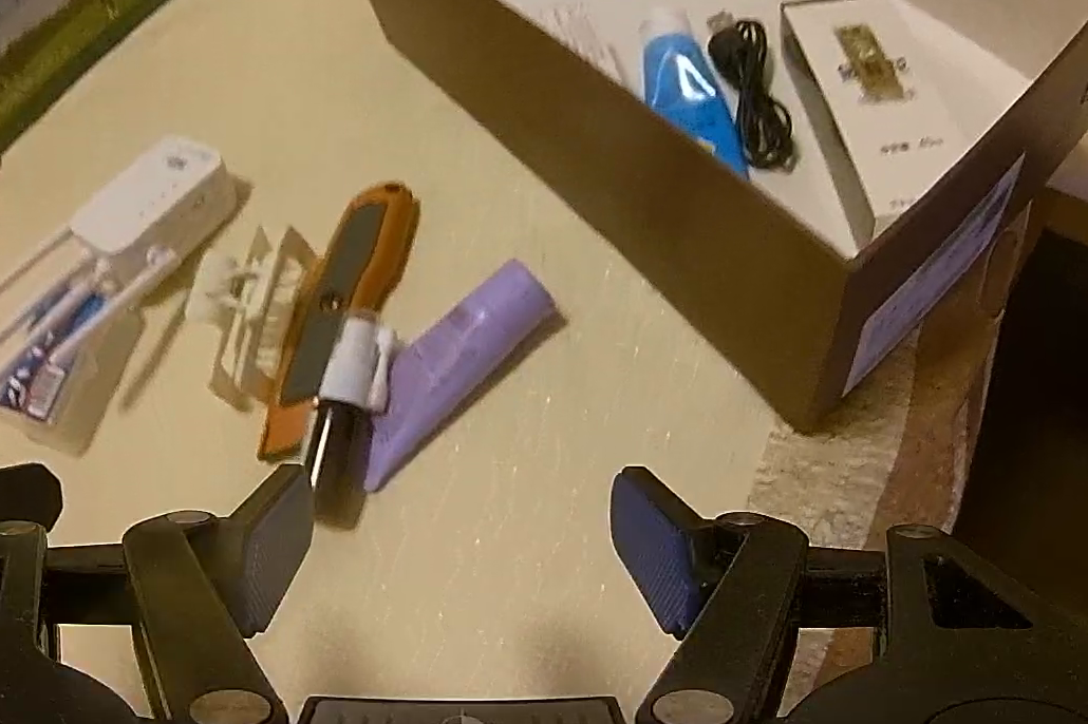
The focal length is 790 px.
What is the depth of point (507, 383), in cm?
33.8
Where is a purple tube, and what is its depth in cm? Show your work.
Location: (436, 375)
Endpoints: (371, 439), (532, 275)
Apparent span = √((532 − 371)² + (439 − 275)²) = 230 px
Actual span ≈ 9.7 cm
Depth = focal length × actual span ÷ apparent span = 790 × 9.7 ÷ 230 = 33.3 cm
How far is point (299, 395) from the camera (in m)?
0.342
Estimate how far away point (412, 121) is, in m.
0.439
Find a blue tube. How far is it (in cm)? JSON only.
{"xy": [682, 89], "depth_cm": 36.9}
